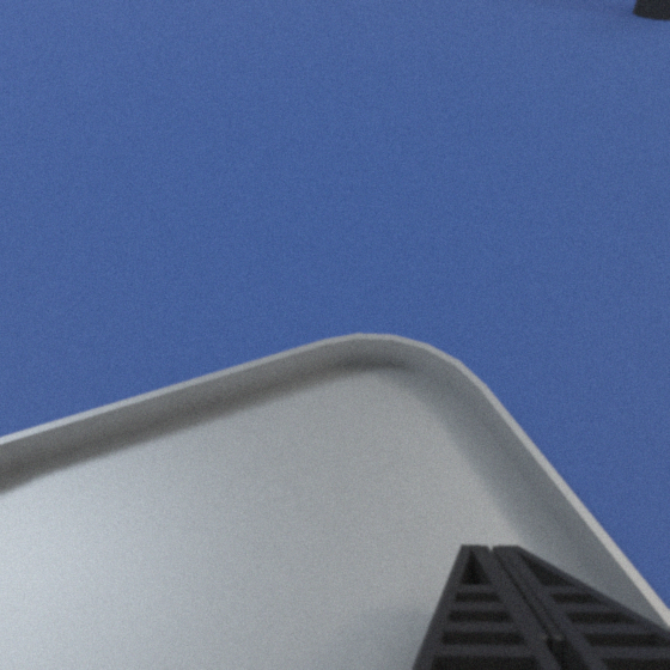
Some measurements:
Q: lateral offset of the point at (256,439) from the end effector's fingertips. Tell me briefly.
About 5.1cm left, I think.
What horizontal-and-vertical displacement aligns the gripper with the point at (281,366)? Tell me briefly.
About 4.5cm left and 3.6cm up.
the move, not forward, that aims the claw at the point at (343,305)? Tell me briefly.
Shift 2.7cm left and 5.5cm up.
